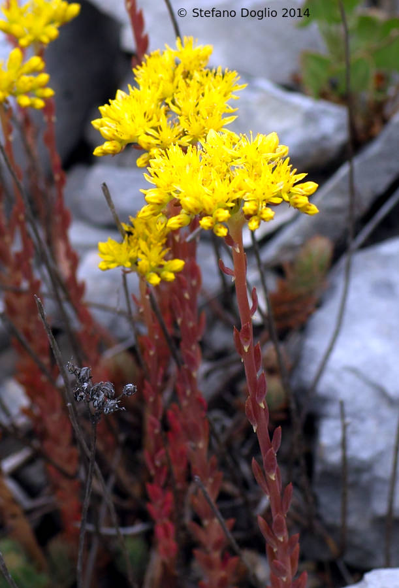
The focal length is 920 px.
<question>Guess how far the twig at (x=287, y=392) is from the lens. Tell me briefly.</question>
<answer>0.225 m.</answer>
<question>Which of the reddish plant stalk at (x=157, y=440) and the point at (x=194, y=179) is the camera farther from? Answer in a sentence.</question>
<answer>The reddish plant stalk at (x=157, y=440) lies farther out.</answer>
<question>Tell me how far into the scene the dried brown stem at (x=343, y=479) sits, measured from the camera. Tell me briefly.</question>
<answer>Somewhere near 0.217 m.</answer>
<question>What is the direct line distance between the point at (x=309, y=153) and the reddish plant stalk at (x=157, y=440)? Tell me briefly.</question>
<answer>roughly 0.158 m</answer>
<question>What's the depth of the point at (x=398, y=302) in this frame? Tell me briefly.</question>
<answer>About 0.287 m.</answer>
